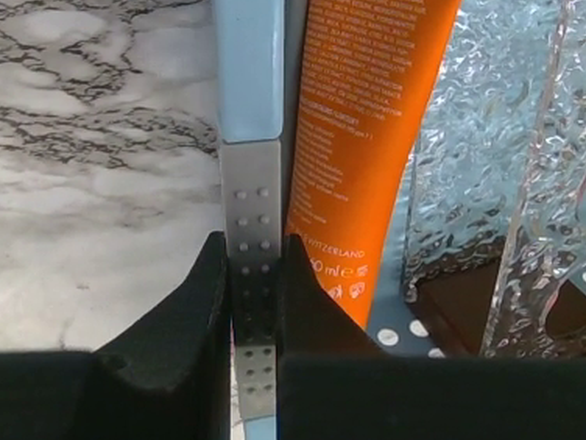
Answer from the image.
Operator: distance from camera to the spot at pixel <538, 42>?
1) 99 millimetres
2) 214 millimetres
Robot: 2
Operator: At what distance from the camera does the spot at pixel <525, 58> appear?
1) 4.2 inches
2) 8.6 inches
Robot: 2
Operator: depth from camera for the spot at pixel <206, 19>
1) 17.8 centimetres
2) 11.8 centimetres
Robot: 1
